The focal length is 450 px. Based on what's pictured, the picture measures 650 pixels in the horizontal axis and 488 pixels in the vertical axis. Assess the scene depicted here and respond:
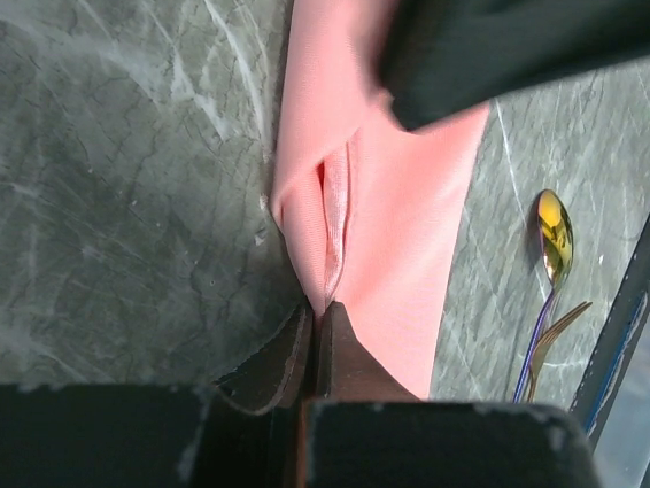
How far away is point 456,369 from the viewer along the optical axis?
9.09 inches

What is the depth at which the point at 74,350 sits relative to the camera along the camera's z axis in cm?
11.0

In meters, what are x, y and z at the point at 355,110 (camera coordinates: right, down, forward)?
(0.009, -0.040, 0.137)

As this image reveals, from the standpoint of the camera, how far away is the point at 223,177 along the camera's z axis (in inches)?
4.89

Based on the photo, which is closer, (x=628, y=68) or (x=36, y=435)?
(x=36, y=435)

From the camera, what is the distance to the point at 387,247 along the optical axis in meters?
0.16

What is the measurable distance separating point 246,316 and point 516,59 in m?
0.10

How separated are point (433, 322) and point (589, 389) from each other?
0.31 metres

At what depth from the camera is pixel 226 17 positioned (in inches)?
4.53

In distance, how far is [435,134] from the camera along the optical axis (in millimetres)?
162

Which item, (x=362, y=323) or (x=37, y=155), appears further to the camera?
(x=362, y=323)

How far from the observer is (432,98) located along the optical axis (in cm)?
10.8

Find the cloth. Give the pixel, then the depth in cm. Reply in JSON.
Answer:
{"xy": [333, 216], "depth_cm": 13.8}

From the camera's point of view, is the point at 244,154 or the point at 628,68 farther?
the point at 628,68

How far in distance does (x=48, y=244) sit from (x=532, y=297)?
0.26 m

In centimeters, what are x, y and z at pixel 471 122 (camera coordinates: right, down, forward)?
(5.4, -4.5, 16.5)

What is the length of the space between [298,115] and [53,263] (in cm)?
7.2

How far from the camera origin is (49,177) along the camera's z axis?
9.9cm
